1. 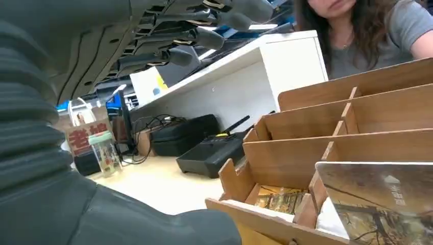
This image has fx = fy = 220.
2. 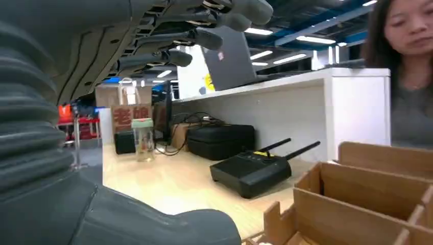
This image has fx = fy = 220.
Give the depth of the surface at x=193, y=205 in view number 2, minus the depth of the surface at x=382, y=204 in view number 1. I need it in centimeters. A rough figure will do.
34
